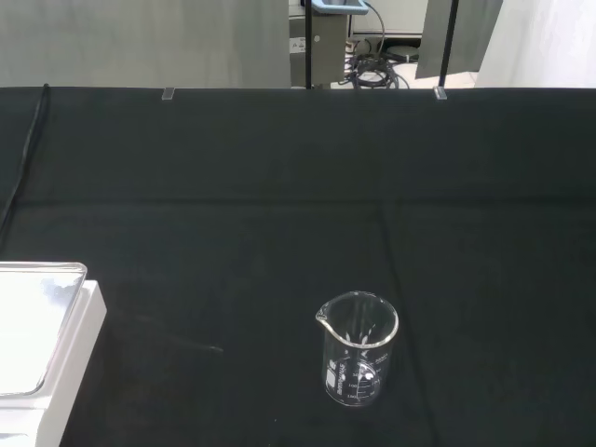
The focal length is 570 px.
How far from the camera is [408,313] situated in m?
0.656

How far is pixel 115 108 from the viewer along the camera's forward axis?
99.3 cm

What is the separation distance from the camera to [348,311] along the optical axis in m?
0.552

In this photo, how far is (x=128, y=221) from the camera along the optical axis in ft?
2.523

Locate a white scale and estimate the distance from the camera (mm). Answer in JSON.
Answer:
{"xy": [43, 348], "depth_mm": 536}

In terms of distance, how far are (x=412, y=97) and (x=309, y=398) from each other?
66.4 centimetres

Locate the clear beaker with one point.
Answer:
(357, 348)

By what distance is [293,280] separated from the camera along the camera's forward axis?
69.0 cm

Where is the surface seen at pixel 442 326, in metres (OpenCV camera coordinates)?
(0.160, 0.115, 0.641)

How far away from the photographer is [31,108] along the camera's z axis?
98.6 cm

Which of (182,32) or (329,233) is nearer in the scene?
(329,233)

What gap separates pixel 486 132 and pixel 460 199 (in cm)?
20.4

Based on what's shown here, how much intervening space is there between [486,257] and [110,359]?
46.6 cm

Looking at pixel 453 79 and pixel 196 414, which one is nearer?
pixel 196 414

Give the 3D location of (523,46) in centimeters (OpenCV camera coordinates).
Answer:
(63.7, -51.0, 163.9)

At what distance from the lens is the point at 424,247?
74.3cm

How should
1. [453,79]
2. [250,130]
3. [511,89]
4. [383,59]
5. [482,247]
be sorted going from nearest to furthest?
[482,247] → [250,130] → [511,89] → [453,79] → [383,59]

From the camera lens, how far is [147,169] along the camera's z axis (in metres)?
0.860

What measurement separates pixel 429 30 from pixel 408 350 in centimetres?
180.7
